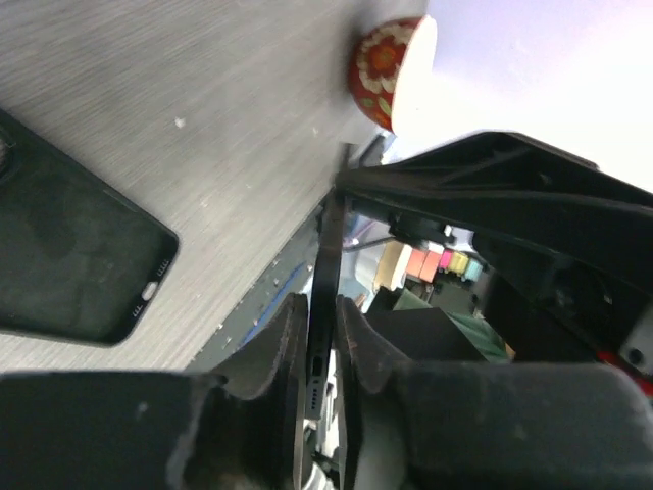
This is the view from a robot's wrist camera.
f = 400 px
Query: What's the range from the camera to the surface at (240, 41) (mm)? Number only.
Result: 246
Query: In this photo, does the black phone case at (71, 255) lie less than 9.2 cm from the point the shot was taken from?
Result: No.
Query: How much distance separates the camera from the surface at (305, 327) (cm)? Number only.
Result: 11.1
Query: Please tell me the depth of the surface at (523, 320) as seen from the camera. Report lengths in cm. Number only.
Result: 18.1
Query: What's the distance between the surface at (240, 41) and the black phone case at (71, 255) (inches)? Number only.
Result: 6.2
